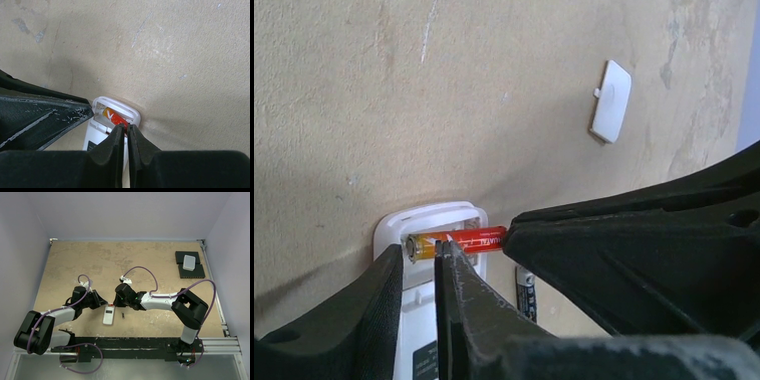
Given the gripper's current pointing direction, how far ahead of the fingertips is the small white battery cover at (611,101)? Roughly is fine. Don't use digits. Answer: Six inches
Find the left/right offset of the small white battery cover at (611,101) relative to the tips of the gripper. Roughly is fine. Don't use digits. Answer: Right: five inches
Quick sanity check: is the remote at (418,324) closer than 2.2 inches to the end effector tips? (yes/no) Answer: Yes
